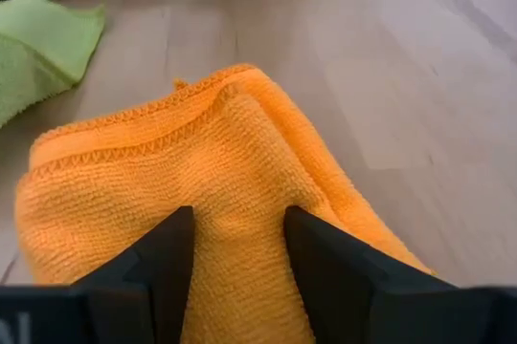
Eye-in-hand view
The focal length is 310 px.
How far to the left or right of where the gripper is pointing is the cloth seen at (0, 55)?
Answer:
11.9 cm left
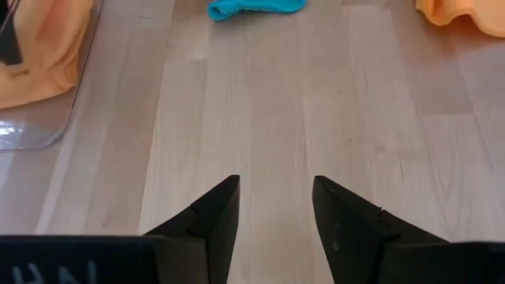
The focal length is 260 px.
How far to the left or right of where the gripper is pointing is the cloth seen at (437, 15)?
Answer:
15.9 cm right
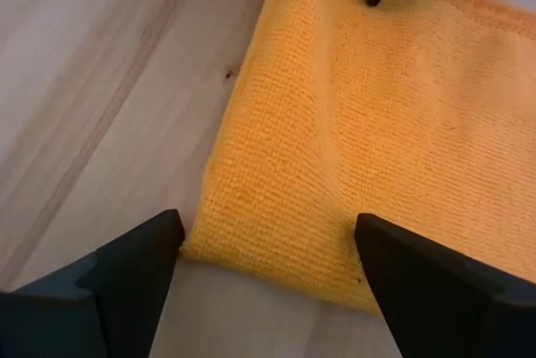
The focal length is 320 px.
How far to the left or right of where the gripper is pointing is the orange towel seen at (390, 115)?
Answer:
5.4 cm right
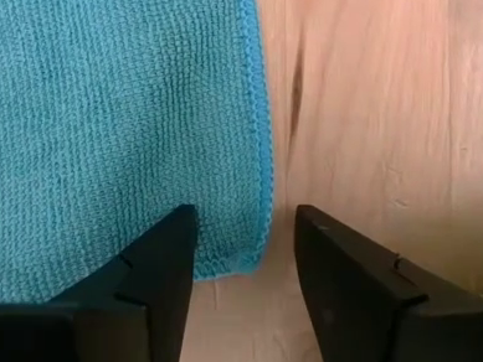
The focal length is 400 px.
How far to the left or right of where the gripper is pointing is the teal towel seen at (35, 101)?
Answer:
5.4 cm left
